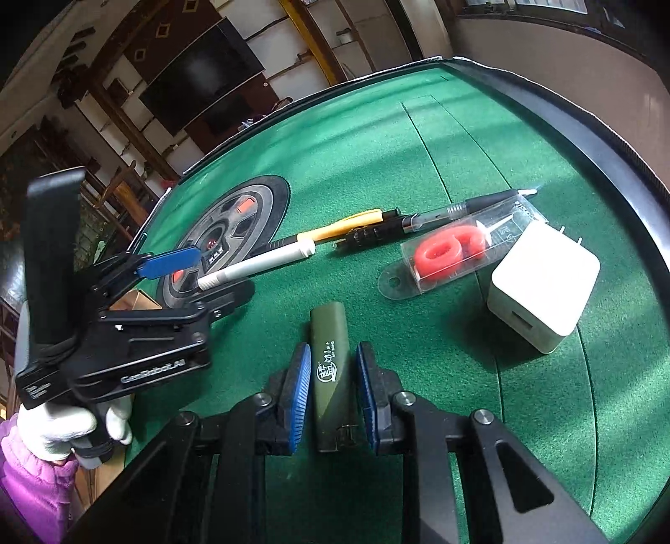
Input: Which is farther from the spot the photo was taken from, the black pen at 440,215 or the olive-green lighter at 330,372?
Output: The black pen.
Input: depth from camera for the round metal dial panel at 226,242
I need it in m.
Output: Roughly 0.26 m.
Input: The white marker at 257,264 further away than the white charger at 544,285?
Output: Yes.
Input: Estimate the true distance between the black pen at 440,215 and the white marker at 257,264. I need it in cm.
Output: Roughly 14 cm.
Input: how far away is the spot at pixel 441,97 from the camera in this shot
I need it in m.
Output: Roughly 0.27 m.
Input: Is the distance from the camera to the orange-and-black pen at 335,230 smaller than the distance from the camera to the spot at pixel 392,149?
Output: Yes.
